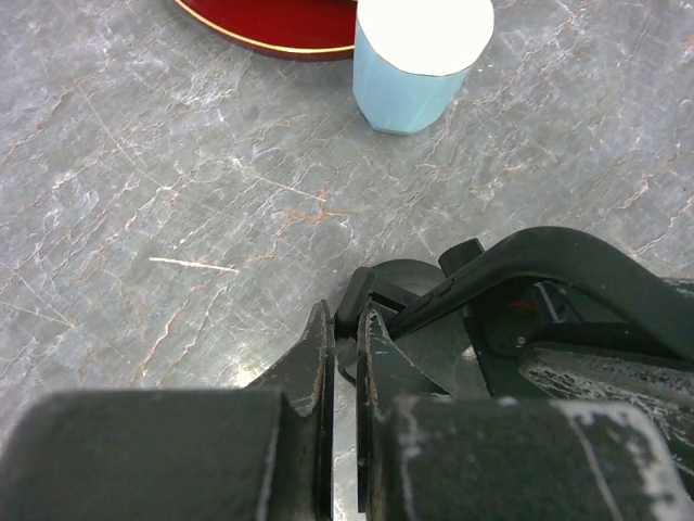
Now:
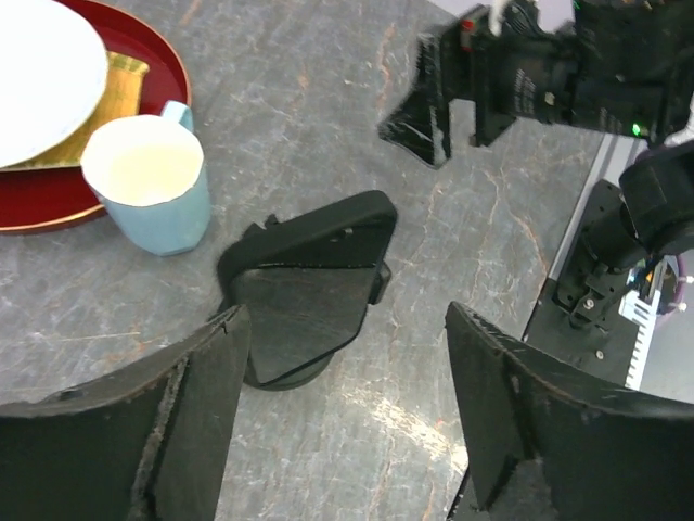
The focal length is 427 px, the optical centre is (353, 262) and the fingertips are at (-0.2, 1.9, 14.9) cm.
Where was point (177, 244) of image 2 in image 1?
[400, 125]
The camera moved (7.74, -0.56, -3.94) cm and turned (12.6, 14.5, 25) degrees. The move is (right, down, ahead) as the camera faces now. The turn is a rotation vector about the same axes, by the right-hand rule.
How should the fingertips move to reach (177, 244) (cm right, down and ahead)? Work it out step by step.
Same point in image 1: (400, 125)
Lens distortion: small
With the camera's turn undone = (400, 125) rotated by (-12.6, -14.5, -25) degrees = (254, 236)
Shift in x = 254 - 177 = 77 px
Pixels from centre = 254 - 353 = -99 px
Depth = (focal length × move right - pixels from centre × move ahead) / shift = (427 × 7.74 - (-99) × (-3.94)) / 77 = (3304.98 - 390.06) / 77 = 2914.92 / 77 = 37.9 cm
Right of the camera = (x - centre x) × depth / focal length = (177 - 353) × 37.9 / 427 = -15.6 cm
Down from the camera = (y - centre y) × depth / focal length = (244 - 262) × 37.9 / 427 = -1.6 cm
From the fingertips = (right, down, depth) - fingertips = (-15.6, -1.6, 37.9) - (-0.2, 1.9, 14.9) = (-15.4, -3.5, 23.0) cm
Between the fingers? no
